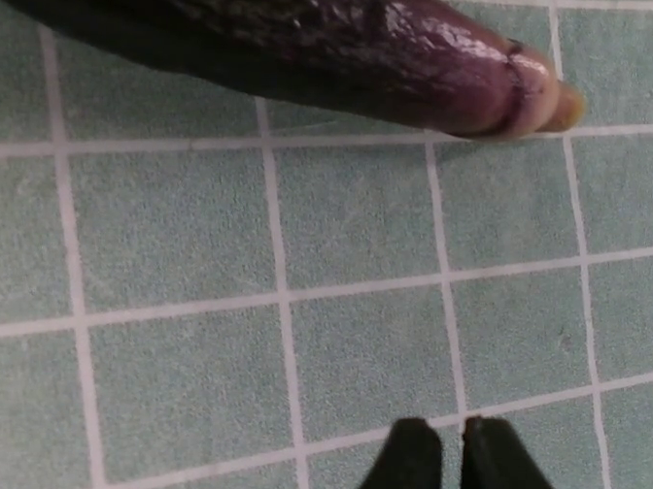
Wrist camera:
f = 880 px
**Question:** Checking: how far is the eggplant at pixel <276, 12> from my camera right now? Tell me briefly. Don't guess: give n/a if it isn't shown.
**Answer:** 19.5 cm from the camera.

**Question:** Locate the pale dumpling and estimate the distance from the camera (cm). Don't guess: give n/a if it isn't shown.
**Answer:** n/a

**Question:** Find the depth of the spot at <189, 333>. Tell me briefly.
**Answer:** Estimated at 21.8 cm.

